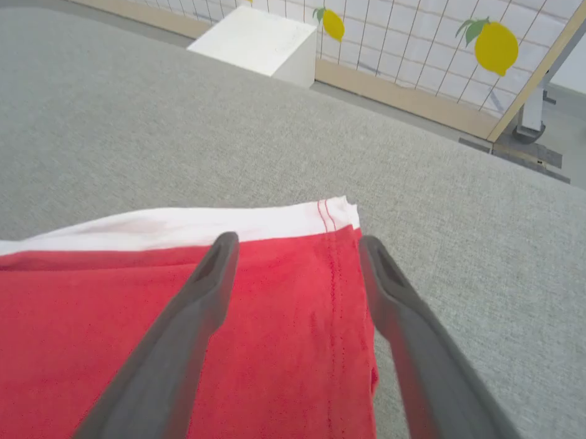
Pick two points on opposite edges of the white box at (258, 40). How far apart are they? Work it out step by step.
Real size ≈ 25.0 cm
Edges: (213, 26), (315, 58)
Size in pixels = √((315 − 213)² + (58 − 26)²) = 107 px
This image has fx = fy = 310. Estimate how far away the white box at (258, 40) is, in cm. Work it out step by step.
Depth = focal length × real size ÷ size in pixels = 310 × 25.0 ÷ 107 = 72.4 cm
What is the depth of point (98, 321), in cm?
15.1
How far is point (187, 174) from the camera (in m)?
0.211
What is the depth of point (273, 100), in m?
0.260
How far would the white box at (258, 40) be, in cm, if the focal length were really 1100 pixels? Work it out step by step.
Depth = focal length × real size ÷ size in pixels = 1100 × 25.0 ÷ 107 = 257.0 cm
